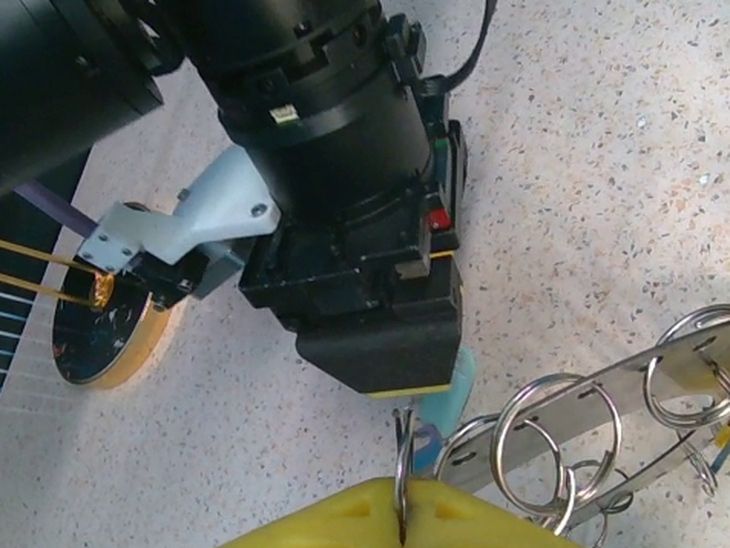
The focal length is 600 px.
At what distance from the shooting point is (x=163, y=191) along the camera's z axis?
52.4 cm

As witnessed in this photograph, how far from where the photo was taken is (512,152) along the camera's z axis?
0.305 m

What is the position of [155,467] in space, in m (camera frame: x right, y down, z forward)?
(-0.144, 0.133, 0.413)

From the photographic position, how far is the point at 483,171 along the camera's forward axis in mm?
314

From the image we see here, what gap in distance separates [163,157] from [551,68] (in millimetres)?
363

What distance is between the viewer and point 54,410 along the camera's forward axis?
0.530 m

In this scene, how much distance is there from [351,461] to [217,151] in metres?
0.289

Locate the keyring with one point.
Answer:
(618, 441)

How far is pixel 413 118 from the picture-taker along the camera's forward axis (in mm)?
186

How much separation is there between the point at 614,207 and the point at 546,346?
0.068 m

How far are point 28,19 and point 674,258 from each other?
22.9 centimetres

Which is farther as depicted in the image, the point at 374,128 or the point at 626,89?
the point at 626,89

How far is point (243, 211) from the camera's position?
206 millimetres

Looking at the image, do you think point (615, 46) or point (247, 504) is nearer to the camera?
point (615, 46)

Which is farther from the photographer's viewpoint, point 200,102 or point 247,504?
point 200,102

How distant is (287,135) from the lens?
170 millimetres

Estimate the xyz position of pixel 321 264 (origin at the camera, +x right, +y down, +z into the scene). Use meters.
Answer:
(-0.013, -0.003, 0.183)

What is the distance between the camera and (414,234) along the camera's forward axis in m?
0.176
